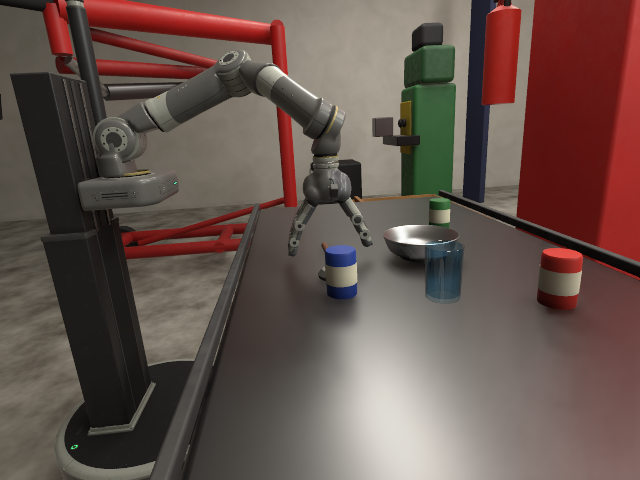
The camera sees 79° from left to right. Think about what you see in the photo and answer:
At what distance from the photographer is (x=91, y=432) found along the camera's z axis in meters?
1.245

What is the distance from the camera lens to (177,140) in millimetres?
6275

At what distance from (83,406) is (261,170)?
5.440m

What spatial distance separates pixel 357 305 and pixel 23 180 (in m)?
7.407

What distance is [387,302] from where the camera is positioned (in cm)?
71.3

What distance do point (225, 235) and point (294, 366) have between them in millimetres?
3201

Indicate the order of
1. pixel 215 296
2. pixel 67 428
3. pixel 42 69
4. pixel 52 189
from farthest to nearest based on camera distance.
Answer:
pixel 42 69 → pixel 215 296 → pixel 67 428 → pixel 52 189

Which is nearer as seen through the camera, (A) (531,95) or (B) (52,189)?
(B) (52,189)

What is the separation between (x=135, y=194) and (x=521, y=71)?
23.583 feet

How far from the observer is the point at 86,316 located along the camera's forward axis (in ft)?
3.755

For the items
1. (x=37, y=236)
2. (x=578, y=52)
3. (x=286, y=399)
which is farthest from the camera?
(x=37, y=236)

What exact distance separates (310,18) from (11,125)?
4907mm

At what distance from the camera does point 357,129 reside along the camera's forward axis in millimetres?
6491

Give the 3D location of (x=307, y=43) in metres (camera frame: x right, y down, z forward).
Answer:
(-0.196, -3.076, 6.069)

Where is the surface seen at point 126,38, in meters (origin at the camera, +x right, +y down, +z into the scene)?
(-1.168, -1.216, 2.340)

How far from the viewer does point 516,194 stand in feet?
20.168

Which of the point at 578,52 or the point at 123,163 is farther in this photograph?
the point at 578,52

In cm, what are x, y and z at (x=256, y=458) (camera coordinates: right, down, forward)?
(-6.3, 21.8, 38.8)

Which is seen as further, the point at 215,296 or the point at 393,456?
the point at 215,296

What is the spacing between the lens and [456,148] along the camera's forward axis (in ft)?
22.086

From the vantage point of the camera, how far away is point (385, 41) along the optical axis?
616.6 centimetres

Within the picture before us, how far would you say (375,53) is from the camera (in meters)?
6.199

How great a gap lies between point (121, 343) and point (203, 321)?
131.1 centimetres
